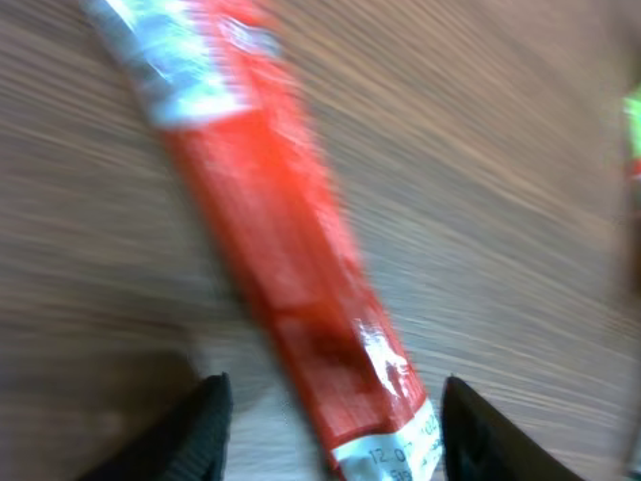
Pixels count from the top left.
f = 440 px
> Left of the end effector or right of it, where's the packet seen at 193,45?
left
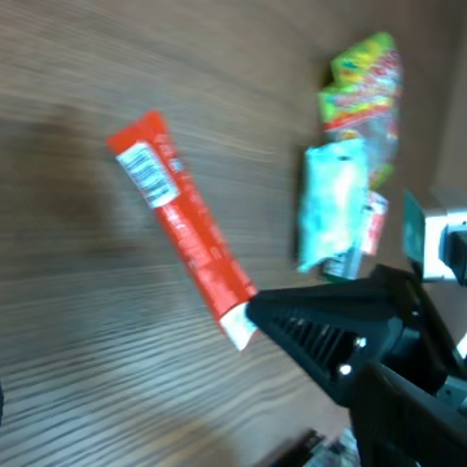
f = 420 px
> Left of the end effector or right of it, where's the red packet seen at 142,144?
left
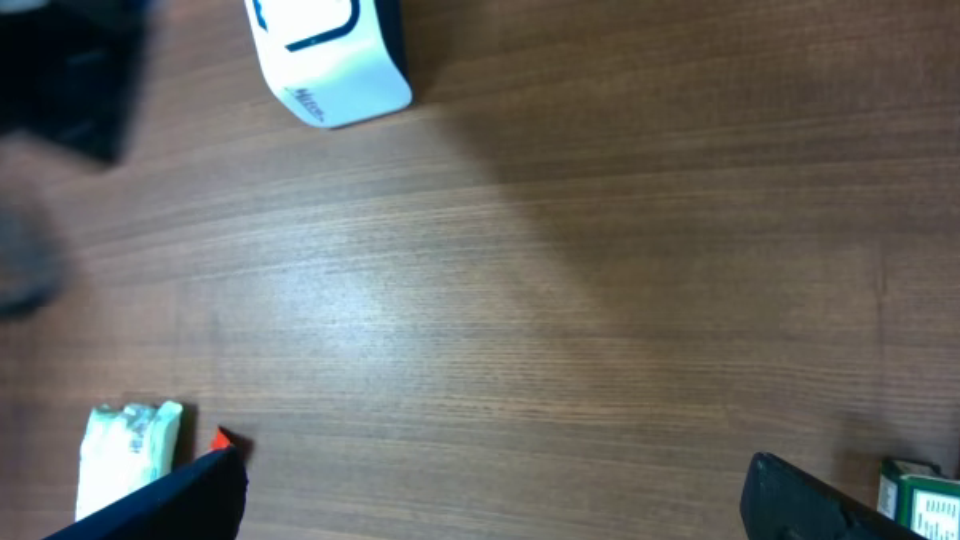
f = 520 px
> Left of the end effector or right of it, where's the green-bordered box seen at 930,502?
right
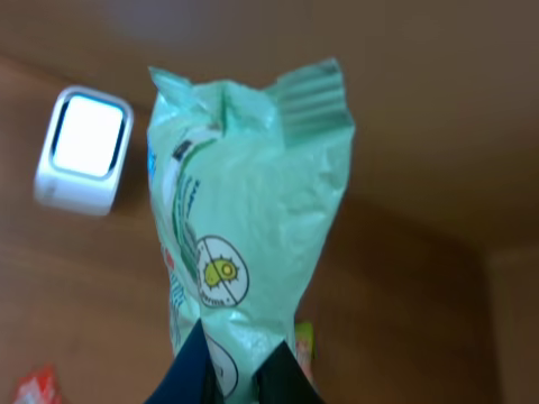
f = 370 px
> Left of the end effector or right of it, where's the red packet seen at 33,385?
left
